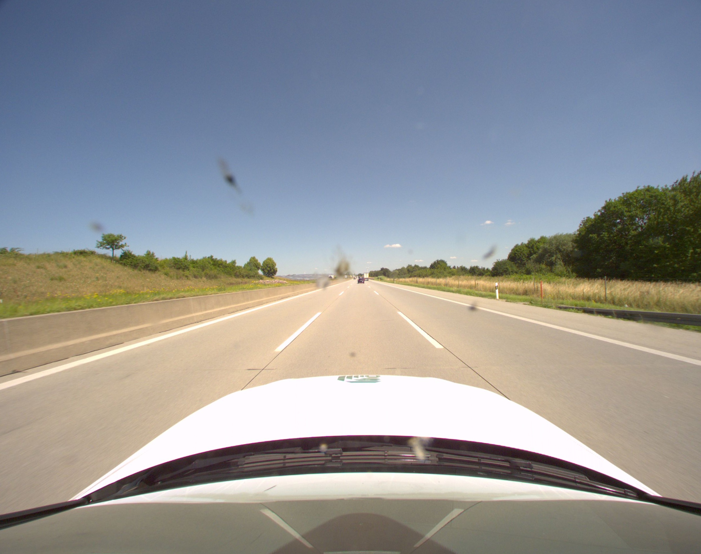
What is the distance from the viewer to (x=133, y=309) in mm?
7057

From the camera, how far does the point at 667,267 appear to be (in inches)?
1290

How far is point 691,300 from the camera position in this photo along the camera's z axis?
1063 centimetres

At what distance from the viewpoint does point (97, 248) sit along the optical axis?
137 feet

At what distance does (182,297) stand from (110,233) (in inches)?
1880

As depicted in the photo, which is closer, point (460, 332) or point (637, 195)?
point (460, 332)

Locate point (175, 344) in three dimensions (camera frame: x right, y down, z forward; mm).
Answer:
(-4319, 1640, 6290)

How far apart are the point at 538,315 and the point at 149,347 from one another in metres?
12.3

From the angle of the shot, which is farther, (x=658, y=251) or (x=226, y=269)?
(x=226, y=269)

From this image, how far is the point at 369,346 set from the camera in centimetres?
585

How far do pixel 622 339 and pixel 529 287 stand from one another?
52.3 ft

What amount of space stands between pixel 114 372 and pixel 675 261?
51596mm

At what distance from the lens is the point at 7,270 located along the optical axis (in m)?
27.7

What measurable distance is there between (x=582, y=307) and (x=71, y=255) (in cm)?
5737

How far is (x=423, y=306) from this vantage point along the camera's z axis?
1348 centimetres

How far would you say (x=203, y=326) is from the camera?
861cm

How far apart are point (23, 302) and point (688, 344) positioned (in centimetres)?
1510

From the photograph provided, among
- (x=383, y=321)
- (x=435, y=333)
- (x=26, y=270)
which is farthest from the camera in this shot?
(x=26, y=270)

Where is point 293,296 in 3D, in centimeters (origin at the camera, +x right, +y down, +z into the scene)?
(-554, 181, 2344)

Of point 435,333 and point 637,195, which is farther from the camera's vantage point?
point 637,195

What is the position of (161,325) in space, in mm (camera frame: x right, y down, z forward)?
(-5828, 1469, 7875)

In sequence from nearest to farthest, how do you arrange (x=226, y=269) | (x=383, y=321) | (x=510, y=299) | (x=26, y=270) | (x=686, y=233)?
(x=383, y=321)
(x=510, y=299)
(x=26, y=270)
(x=686, y=233)
(x=226, y=269)

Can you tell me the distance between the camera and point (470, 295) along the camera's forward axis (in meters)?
20.2
